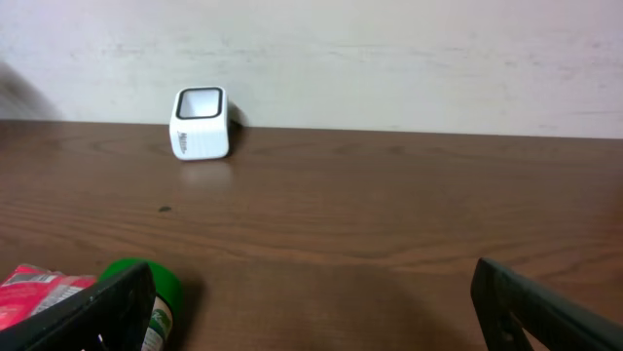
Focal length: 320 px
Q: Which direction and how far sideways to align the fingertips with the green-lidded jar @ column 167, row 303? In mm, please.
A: Left 107 millimetres.
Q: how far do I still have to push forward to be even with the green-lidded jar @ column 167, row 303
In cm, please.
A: Roughly 10.3 centimetres.
